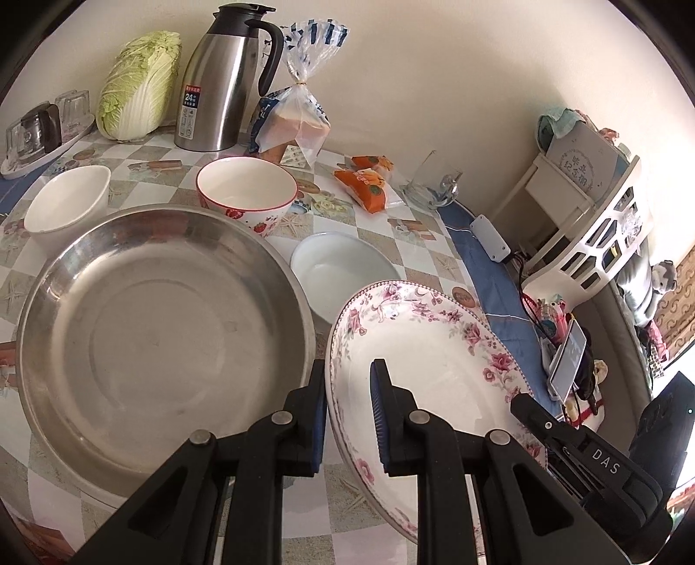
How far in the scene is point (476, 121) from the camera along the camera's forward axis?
478 millimetres

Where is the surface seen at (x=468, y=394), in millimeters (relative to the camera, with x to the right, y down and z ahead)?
(95, 74, 181)

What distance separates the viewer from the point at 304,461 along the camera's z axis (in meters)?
0.065

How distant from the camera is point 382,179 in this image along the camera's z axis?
426 millimetres

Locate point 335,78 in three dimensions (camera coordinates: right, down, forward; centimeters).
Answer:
(-2.1, -44.1, 39.6)

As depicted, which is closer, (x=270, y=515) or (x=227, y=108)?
(x=270, y=515)

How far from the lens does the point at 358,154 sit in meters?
0.548

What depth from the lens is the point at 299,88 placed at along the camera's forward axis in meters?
0.318

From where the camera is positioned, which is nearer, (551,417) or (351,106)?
(551,417)

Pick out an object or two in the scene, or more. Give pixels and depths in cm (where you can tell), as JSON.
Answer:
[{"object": "plain white bowl", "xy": [67, 200]}, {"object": "red-rimmed bowl", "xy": [246, 191], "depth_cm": 30.3}, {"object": "floral plate", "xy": [430, 343], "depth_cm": 19.0}, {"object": "small white bowl", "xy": [343, 270], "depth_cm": 27.7}, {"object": "white rack", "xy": [600, 235]}, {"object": "steel thermos", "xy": [222, 83]}]

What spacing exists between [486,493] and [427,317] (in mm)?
145

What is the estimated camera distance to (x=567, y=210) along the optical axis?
443mm

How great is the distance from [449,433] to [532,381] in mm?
416

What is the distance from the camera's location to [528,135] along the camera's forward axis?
479 mm

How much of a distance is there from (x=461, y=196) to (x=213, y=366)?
27.87 inches

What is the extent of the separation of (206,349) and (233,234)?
3.88 inches

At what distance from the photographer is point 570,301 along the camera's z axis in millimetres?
619

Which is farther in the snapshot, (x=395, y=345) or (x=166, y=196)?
(x=166, y=196)
